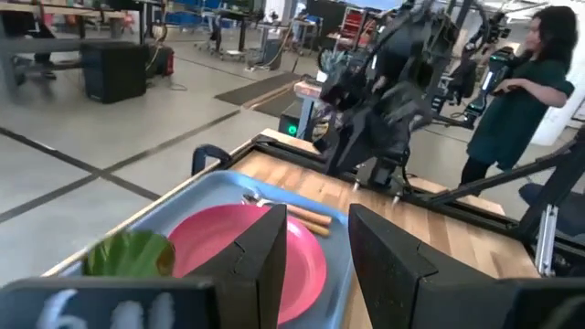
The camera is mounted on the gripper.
| lens-to-surface at (263, 116) distance | 3.63 m |
| sensor-to-surface at (488, 110) distance | 1.66 m |
| the surface at (365, 153) vs the surface at (51, 189) farther | the surface at (51, 189) |
| d(the surface at (416, 26), the surface at (282, 57)) | 5.47 m |
